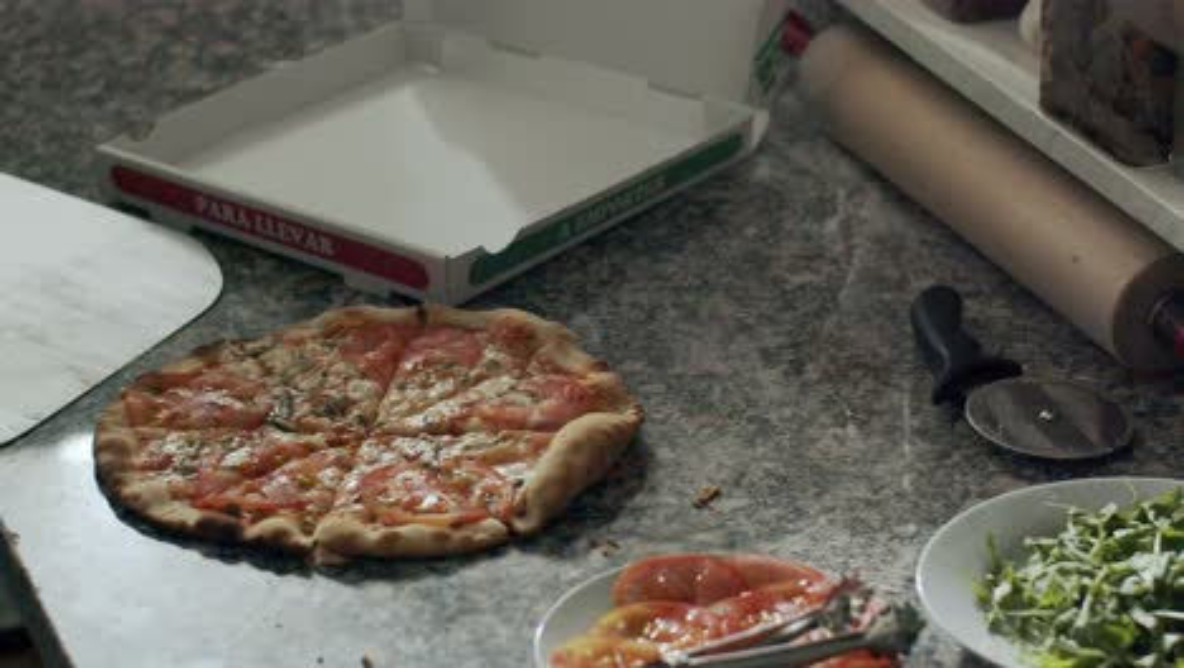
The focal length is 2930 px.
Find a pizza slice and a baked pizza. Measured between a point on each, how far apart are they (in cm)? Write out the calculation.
Pizza slice: pixel (519, 406), depth ≈ 167.9 cm
Baked pizza: pixel (368, 433), depth ≈ 167.4 cm
Difference in the image plane ≈ 8.8 cm
Depth difference = 167.9 - 167.4 = 0.5 cm
Total distance = √(difference in the image plane² + depth difference²) = √(8.8² + 0.5²) = 8.8 cm
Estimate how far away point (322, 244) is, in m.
1.825
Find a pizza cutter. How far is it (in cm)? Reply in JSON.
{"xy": [1013, 393], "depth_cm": 168.5}
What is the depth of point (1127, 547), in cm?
149.1
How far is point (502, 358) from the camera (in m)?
1.730
